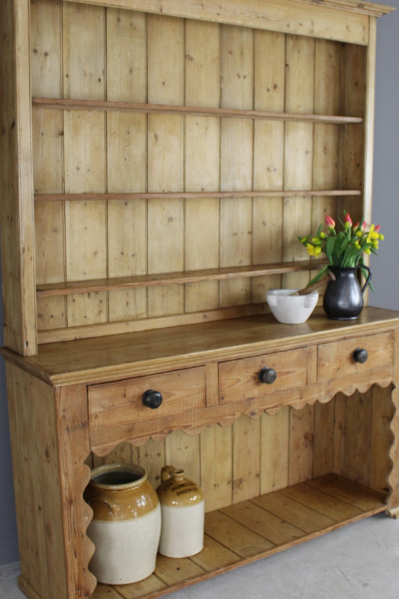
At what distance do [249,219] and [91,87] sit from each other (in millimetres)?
924

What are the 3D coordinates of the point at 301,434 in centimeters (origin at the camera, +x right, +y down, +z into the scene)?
(49, 65, 349)

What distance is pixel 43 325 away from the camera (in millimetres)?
2687

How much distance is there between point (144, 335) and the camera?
9.18 ft

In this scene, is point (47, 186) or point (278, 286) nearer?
point (47, 186)

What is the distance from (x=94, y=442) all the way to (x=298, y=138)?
173 centimetres

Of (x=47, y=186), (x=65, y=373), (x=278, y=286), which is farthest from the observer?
(x=278, y=286)

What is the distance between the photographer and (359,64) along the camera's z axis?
130 inches

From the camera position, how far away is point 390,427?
3.23 metres

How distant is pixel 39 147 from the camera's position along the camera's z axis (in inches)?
103

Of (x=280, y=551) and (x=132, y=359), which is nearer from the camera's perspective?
(x=132, y=359)

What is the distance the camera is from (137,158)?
9.34 ft

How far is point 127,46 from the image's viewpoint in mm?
2766

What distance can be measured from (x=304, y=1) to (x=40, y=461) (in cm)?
211

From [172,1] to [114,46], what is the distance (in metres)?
0.28

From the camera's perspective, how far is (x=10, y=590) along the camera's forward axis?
267cm

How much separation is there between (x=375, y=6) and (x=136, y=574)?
2573 mm

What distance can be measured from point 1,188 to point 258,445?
65.3 inches

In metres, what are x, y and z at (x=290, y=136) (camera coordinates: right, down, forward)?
(0.42, -0.75, 3.26)

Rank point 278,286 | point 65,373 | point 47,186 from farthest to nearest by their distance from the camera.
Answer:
point 278,286 → point 47,186 → point 65,373

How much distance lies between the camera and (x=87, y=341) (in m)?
2.71

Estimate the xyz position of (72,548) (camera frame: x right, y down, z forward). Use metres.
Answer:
(-0.41, 0.81, 2.34)

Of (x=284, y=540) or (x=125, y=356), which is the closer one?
(x=125, y=356)
